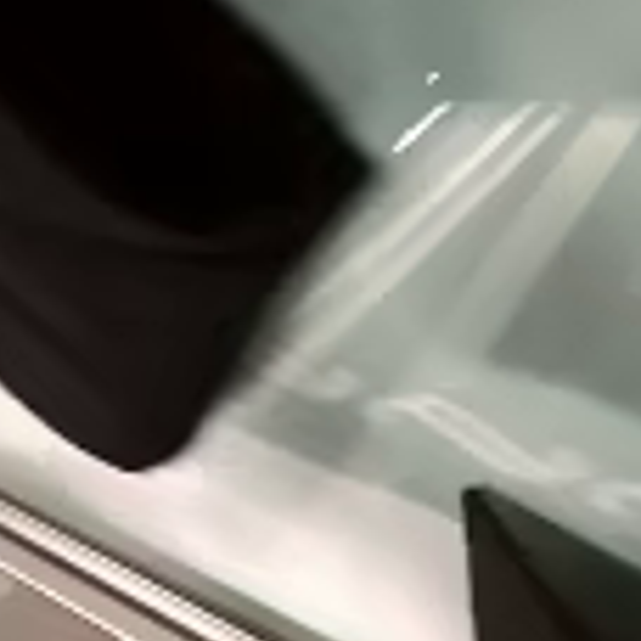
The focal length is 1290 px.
The camera sees the spot at (306, 475) at a depth of 238 mm.
The spot at (334, 19) lies at roughly 163 mm from the camera.
The range from the camera to the spot at (576, 8) is 142 mm.
The spot at (463, 36) appears at a camera distance of 153 mm.
Measured from the camera, the spot at (480, 531) is 189 mm away.
The distance between the lens and the spot at (317, 447) is 230 mm.
